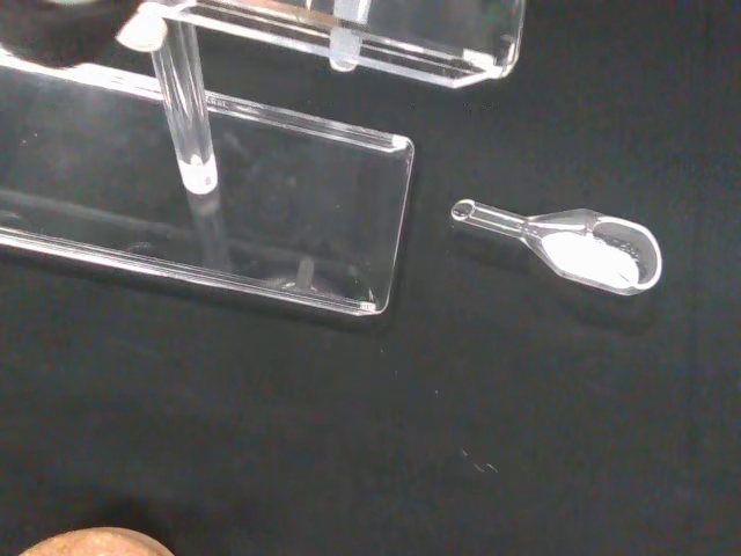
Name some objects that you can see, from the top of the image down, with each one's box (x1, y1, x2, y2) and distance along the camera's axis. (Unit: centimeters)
- clear acrylic rack: [0, 0, 523, 316], 34.3 cm
- clear plastic scoop: [452, 199, 662, 295], 35.3 cm

